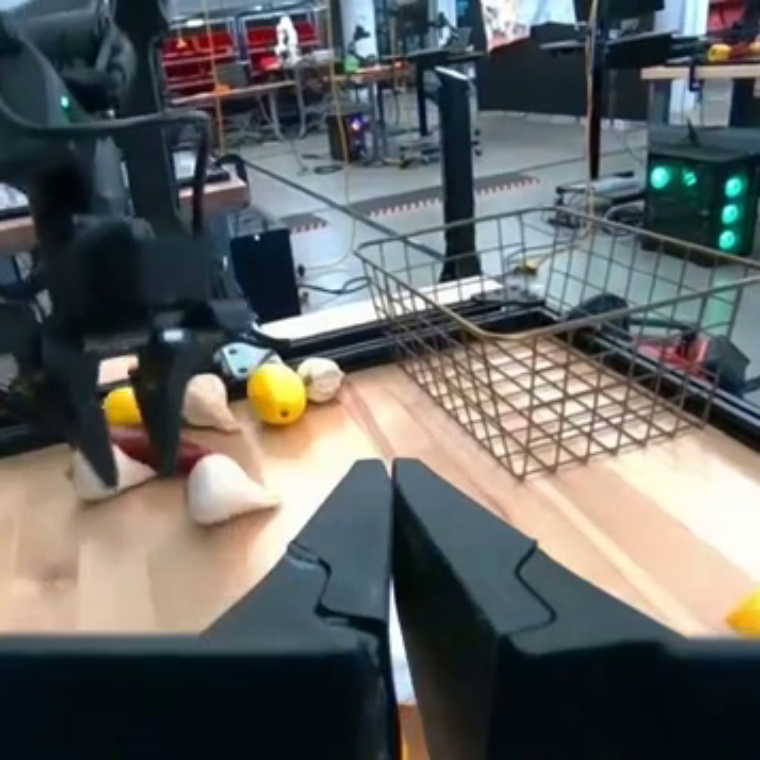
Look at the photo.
Left/right direction to push the yellow lemon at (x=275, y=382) to the basket at (x=592, y=365): right.
The vertical direction in the picture that takes the whitish garlic bulb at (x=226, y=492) to the basket at (x=592, y=365) is up.
The whitish garlic bulb at (x=226, y=492) reaches the yellow lemon at (x=275, y=382) after moving, by the camera's directions, 1.1 inches to the right, 3.1 inches up and 4.8 inches forward.
